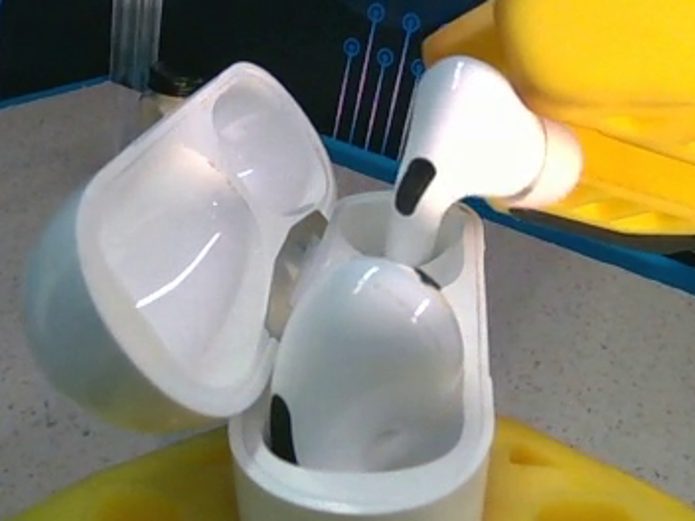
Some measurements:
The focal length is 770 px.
Prompt: Does the spot at x=676, y=456 fall at a range of less than 27 cm from the camera?
Response: No

Prompt: Does the spot at x=543, y=54 fall at a range of less than 12 cm from the camera?
Response: Yes

Prompt: Does the open case at x=362, y=504 fall at a range of less than 10 cm from the camera?
Response: Yes

